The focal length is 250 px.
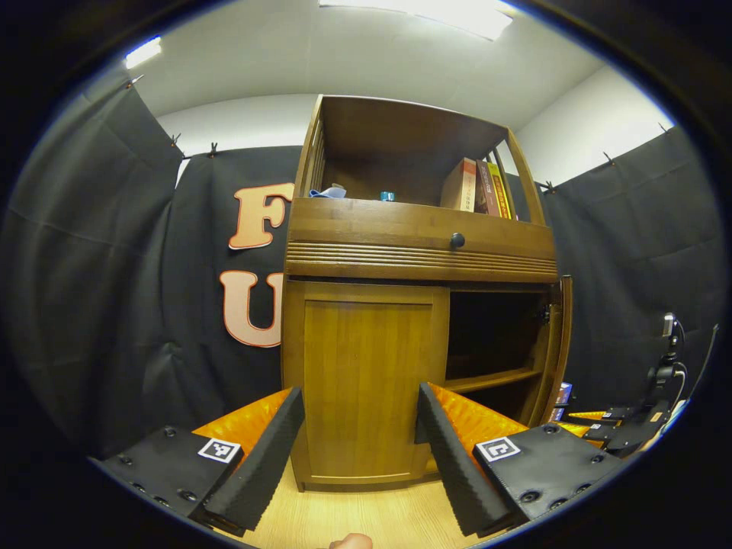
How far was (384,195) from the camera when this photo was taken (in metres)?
0.649

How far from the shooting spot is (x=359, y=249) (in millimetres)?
381

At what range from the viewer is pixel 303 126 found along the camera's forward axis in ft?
3.559

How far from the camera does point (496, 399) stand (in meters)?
0.540

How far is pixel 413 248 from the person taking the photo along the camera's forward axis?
1.288ft

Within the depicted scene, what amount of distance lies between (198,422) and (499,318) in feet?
3.962

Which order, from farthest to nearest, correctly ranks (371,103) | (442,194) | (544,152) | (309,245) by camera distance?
(544,152), (442,194), (371,103), (309,245)

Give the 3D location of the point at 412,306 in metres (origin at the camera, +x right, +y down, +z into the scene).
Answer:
(0.075, 0.058, 0.388)

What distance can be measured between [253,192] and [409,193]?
64.1 centimetres

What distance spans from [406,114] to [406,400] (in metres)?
0.837

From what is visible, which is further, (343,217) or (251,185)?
(251,185)

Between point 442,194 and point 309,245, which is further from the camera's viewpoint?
point 442,194

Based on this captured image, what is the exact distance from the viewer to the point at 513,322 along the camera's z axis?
1.793ft

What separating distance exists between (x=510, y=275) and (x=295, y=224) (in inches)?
15.73

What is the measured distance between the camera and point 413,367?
1.239ft

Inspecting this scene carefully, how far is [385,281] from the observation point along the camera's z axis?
0.386 metres

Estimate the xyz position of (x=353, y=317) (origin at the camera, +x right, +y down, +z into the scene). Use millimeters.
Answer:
(-19, 76, 375)

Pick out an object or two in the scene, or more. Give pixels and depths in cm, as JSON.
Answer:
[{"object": "round knob", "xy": [456, 241], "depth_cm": 38.7}, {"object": "wooden shoe cabinet", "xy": [421, 252], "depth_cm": 39.3}]
